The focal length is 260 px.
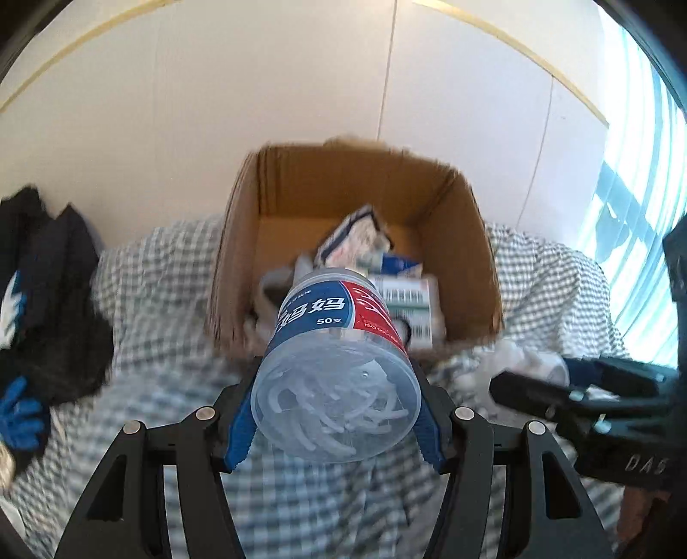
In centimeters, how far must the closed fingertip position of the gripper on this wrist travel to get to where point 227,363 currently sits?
14.4

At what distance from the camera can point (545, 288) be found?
39.1 cm

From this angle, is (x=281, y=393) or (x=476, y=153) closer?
(x=281, y=393)

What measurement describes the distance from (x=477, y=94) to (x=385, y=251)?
0.345 metres

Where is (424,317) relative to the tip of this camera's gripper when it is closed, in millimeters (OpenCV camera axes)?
(91, -9, 125)

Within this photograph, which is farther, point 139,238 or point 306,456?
point 139,238

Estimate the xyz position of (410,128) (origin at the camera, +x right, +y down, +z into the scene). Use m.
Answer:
(0.124, -0.269, 0.366)

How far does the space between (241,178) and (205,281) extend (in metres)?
0.154

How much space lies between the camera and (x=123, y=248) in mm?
341

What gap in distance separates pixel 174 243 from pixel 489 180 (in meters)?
0.574

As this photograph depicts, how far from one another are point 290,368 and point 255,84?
15.92 inches

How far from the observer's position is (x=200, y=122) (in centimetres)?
31.1

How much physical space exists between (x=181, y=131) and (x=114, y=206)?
207mm

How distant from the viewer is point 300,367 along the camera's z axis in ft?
0.263

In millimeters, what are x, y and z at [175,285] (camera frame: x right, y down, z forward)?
(-213, -7, 309)

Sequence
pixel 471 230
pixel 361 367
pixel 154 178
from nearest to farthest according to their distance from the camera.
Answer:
pixel 361 367, pixel 471 230, pixel 154 178

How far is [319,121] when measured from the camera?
34.8 centimetres

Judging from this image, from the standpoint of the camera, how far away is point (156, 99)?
0.858 feet

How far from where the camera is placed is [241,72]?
0.272 metres

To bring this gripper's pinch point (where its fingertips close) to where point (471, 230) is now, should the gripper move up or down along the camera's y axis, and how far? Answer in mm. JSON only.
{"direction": "up", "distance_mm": 103}

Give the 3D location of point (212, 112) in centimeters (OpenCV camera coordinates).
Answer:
(-18.8, -27.2, 30.6)

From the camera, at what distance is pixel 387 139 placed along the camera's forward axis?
37.8 centimetres

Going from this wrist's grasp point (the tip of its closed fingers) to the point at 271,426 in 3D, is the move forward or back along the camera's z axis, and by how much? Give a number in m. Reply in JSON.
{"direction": "back", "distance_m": 0.046}

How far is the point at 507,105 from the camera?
32.6cm

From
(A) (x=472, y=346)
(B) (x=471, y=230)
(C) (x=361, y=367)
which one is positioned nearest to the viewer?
(C) (x=361, y=367)

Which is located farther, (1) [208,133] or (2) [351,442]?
(1) [208,133]

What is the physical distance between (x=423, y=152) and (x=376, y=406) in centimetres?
44.3
